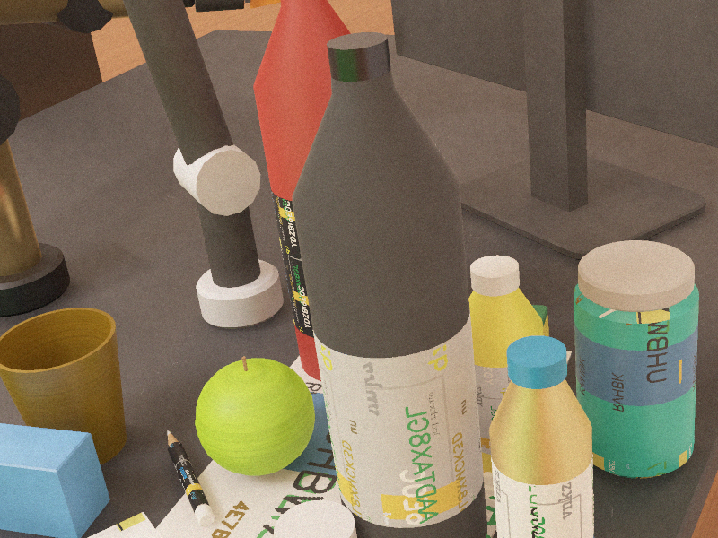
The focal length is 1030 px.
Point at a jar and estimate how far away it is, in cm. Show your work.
Location: (637, 355)
Opposite edges: (636, 240), (636, 478)
Span in the image = 478 - 240 = 238 px
Real span ~ 15.2 cm
Depth = focal length * real span / span in the image = 1030 * 15.2 / 238 = 65.8 cm
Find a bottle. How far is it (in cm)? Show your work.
Location: (541, 447)
Opposite edges: (490, 438), (592, 435)
Span in the image = sqrt((592 - 490)**2 + (438 - 435)**2) = 102 px
Real span ~ 5.2 cm
Depth = focal length * real span / span in the image = 1030 * 5.2 / 102 = 52.5 cm
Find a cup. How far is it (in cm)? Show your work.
Location: (73, 384)
Opposite edges: (10, 394), (121, 383)
Span in the image = sqrt((121 - 10)**2 + (394 - 383)**2) = 112 px
Real span ~ 7.5 cm
Depth = focal length * real span / span in the image = 1030 * 7.5 / 112 = 69.0 cm
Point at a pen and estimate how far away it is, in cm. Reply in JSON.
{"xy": [190, 482], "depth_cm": 69.7}
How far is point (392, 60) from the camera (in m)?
1.587
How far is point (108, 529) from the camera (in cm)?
68.1
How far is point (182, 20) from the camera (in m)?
0.795
